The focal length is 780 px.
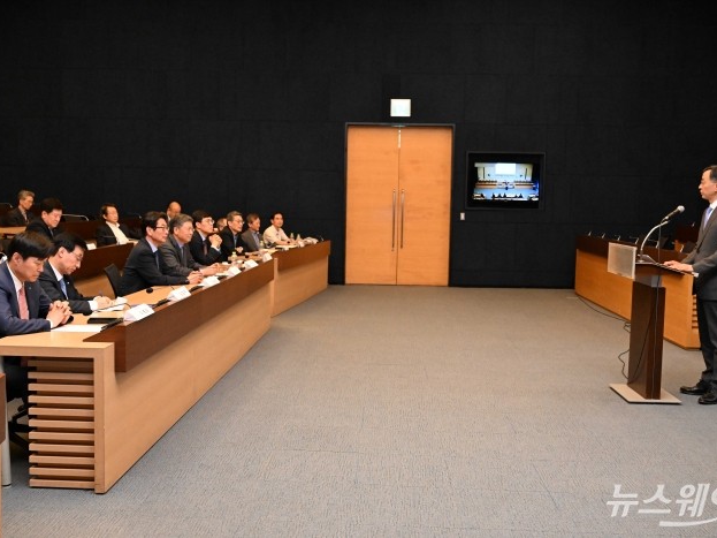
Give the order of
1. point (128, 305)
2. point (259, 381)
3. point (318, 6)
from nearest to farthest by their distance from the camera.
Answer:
point (128, 305)
point (259, 381)
point (318, 6)

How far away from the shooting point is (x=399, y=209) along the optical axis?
1232cm

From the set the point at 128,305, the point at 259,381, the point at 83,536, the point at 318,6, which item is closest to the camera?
the point at 83,536

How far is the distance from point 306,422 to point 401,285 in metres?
7.67

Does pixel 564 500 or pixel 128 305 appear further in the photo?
pixel 128 305

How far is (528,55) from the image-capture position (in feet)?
39.5

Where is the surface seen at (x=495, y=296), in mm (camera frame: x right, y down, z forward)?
(1952, 394, 11157)

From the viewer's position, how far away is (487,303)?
10.4 metres

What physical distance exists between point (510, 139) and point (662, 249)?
13.0 feet

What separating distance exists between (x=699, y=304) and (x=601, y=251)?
4.90 m

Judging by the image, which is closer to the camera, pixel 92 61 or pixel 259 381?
pixel 259 381

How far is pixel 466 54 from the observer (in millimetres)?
12076

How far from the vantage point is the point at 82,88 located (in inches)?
475

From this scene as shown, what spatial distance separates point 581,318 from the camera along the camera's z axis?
9.26m

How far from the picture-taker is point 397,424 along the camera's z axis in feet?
15.7

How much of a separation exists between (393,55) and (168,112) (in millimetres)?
3579

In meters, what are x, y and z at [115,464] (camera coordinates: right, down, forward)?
(-1.16, 0.93, 3.72)

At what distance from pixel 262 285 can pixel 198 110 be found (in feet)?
18.4

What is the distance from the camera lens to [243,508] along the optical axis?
3471mm

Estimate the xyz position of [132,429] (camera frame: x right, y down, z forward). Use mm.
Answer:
(-1143, 811, 3952)

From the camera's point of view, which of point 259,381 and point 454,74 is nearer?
point 259,381

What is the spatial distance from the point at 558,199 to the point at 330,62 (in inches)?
162

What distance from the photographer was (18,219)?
954 cm
